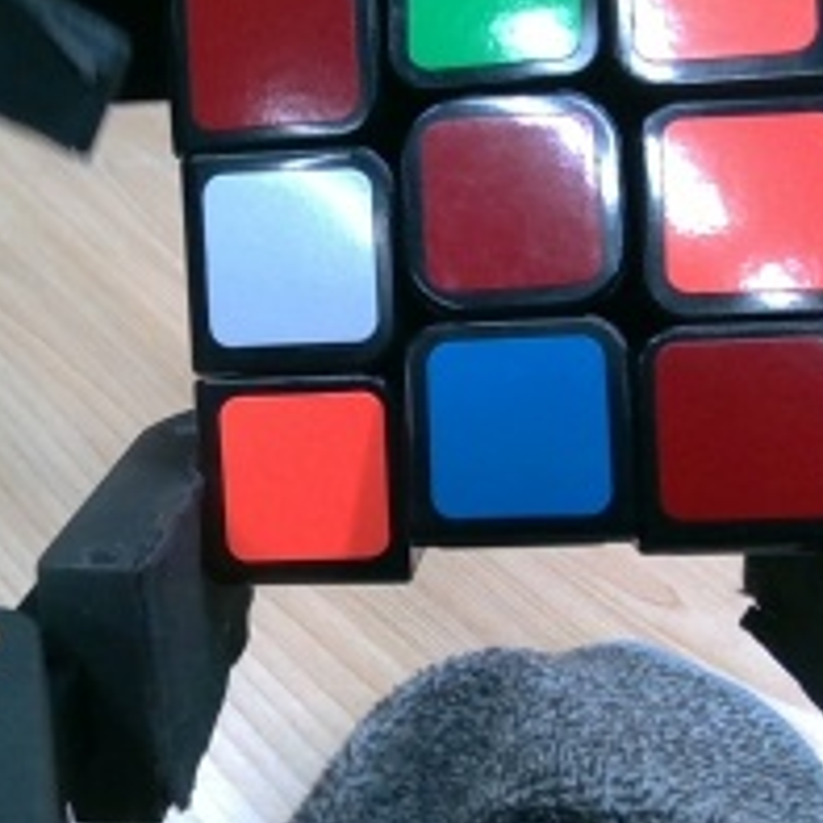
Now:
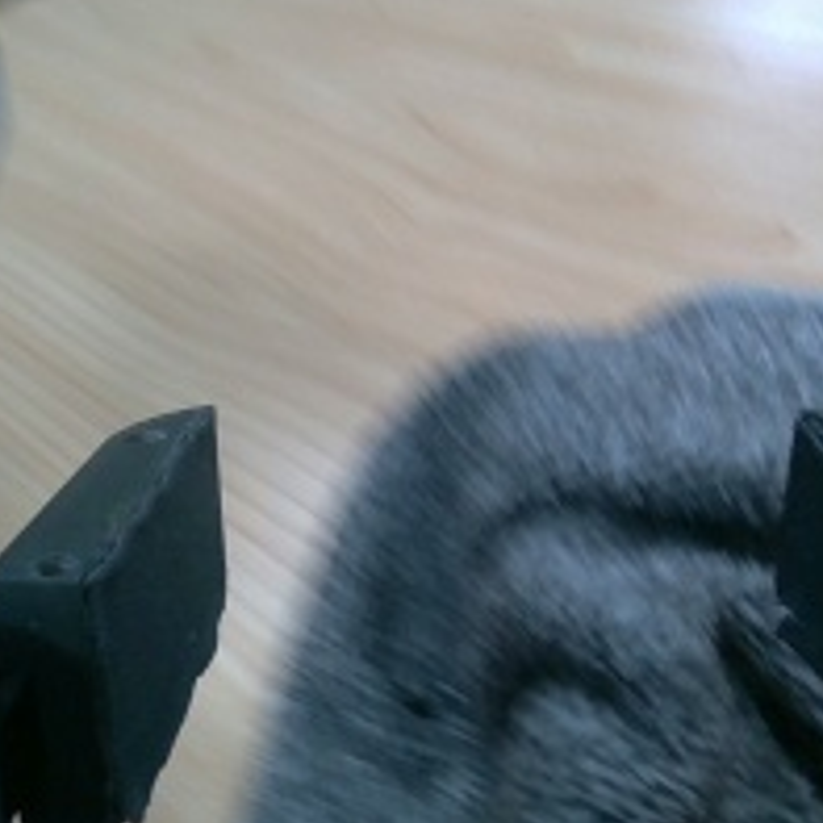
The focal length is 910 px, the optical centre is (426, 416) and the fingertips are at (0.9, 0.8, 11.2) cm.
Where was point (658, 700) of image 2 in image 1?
out of view
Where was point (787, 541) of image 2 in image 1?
out of view
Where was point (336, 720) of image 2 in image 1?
out of view
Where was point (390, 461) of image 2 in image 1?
[384, 718]
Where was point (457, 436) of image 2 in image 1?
[450, 713]
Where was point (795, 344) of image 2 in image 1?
[706, 711]
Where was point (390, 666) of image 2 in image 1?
out of view
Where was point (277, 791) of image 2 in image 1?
out of view
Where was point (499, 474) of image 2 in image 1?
[499, 767]
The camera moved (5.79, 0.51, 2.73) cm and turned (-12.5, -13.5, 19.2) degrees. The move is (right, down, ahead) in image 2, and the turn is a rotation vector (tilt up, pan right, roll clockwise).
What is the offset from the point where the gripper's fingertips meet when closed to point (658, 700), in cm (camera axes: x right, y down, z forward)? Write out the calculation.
Same point in image 1: out of view, so can't triangulate
Estimated depth ≈ 12.1 cm
Right of the camera = (x - centre x) · depth / focal length = (658 - 426) · 12.1 / 910 = 3.1 cm
Down from the camera = (y - centre y) · depth / focal length = (700 - 416) · 12.1 / 910 = 3.8 cm
From the fingertips = (right, down, depth) - fingertips = (3.1, 3.8, 12.1) - (0.9, 0.8, 11.2) = (2.2, 3.0, 0.9) cm
Between the fingers? no
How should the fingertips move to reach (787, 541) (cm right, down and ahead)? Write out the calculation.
Same point in image 1: out of view, so can't triangulate
Estimated depth ≈ 10.0 cm
Right of the camera = (x - centre x) · depth / focal length = (787 - 426) · 10.0 / 910 = 4.0 cm
Down from the camera = (y - centre y) · depth / focal length = (541 - 416) · 10.0 / 910 = 1.4 cm
From the fingertips = (right, down, depth) - fingertips = (4.0, 1.4, 10.0) - (0.9, 0.8, 11.2) = (3.1, 0.6, -1.2) cm
Between the fingers? maybe
